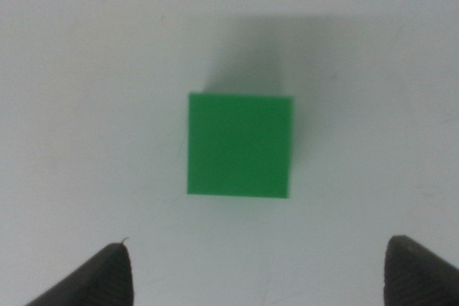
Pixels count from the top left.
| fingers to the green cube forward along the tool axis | 3.5 inches |
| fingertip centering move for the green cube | 0.2 inches left, then 0.8 inches up |
